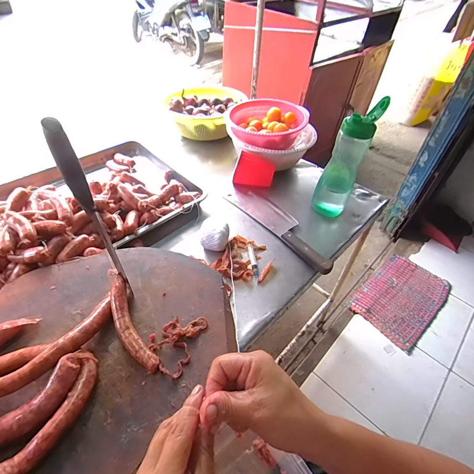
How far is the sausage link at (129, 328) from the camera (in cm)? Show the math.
Edges: (109, 271), (154, 372)
Actual size parallel to the image plane ≈ 16.5 cm
Apparent size = √((154 − 109)² + (372 − 271)²) = 111 px
Focal length ≈ 290 px
Depth = focal length × actual size ÷ apparent size = 290 × 16.5 ÷ 111 = 43.1 cm
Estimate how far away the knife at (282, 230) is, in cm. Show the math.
Edges: (231, 186), (332, 267)
Actual size parallel to the image plane ≈ 32.9 cm
Apparent size = √((332 − 231)² + (267 − 186)²) = 129 px
Depth = focal length × actual size ÷ apparent size = 290 × 32.9 ÷ 129 = 74.0 cm
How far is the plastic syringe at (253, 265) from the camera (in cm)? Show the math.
Edges: (248, 242), (257, 281)
Actual size parallel to the image plane ≈ 8.9 cm
Apparent size = √((257 − 248)² + (281 − 242)²) = 40 px
Depth = focal length × actual size ÷ apparent size = 290 × 8.9 ÷ 40 = 64.5 cm
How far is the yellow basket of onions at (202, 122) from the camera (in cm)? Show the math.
Edges: (164, 100), (247, 99)
Actual size parallel to the image plane ≈ 28.8 cm
Apparent size = √((247 − 164)² + (100 − 99)²) = 83 px
Depth = focal length × actual size ÷ apparent size = 290 × 28.8 ÷ 83 = 100.6 cm
